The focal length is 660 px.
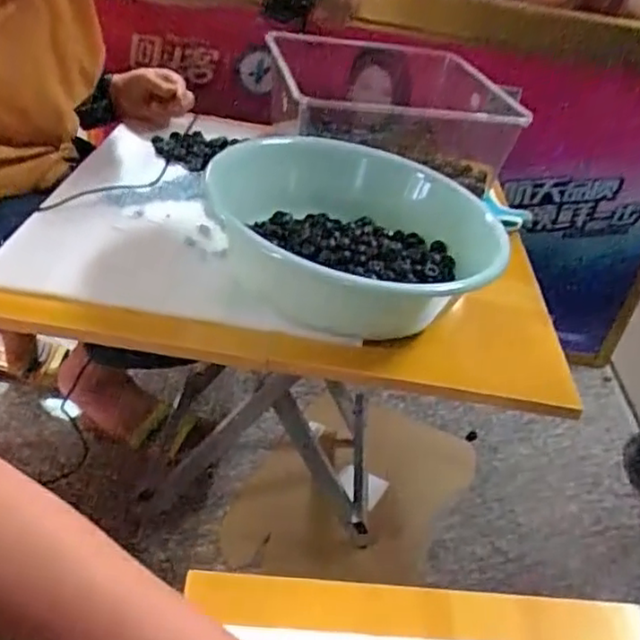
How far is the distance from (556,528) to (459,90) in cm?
79.5

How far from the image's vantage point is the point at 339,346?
2.105ft

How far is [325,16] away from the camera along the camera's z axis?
1006mm

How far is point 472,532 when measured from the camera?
1.140 meters

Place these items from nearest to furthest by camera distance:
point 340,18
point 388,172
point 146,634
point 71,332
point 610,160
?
point 146,634 < point 71,332 < point 388,172 < point 340,18 < point 610,160

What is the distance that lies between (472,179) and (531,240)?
60.6cm

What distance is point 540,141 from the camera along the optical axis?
1294 millimetres

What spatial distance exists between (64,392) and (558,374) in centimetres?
91.3

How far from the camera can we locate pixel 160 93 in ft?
3.437

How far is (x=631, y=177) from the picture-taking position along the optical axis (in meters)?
1.366

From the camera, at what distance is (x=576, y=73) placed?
1211 mm

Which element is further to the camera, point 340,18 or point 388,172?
point 340,18

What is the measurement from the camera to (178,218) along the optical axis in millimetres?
805

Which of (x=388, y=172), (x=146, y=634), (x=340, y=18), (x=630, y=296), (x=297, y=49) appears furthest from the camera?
(x=630, y=296)

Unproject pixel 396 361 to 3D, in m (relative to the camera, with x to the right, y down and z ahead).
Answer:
(0.074, 0.040, 0.642)

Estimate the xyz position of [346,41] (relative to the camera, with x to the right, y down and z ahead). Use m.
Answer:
(0.045, -0.469, 1.117)

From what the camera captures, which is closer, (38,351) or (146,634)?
(146,634)

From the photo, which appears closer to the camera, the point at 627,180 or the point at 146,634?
the point at 146,634

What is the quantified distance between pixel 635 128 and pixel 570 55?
246mm

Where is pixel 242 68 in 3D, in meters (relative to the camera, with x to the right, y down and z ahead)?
(-0.164, -0.533, 1.405)

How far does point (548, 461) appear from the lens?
1308 mm

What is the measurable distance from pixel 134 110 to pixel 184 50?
31.5cm

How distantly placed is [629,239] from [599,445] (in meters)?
0.458
